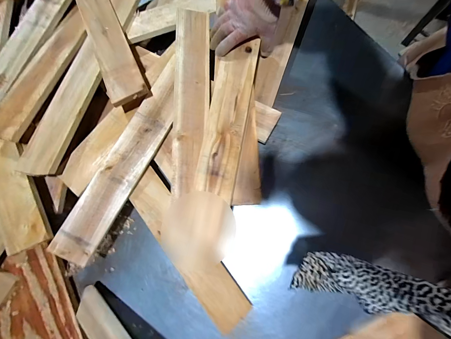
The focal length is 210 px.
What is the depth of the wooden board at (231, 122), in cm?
45.7
